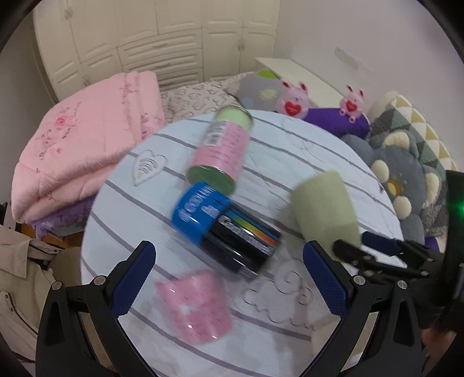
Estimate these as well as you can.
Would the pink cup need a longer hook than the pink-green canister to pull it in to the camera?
No.
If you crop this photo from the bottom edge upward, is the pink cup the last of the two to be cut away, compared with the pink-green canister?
No.
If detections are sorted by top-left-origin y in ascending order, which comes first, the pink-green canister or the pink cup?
The pink-green canister.
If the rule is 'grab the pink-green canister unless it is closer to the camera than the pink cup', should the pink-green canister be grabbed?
Yes.
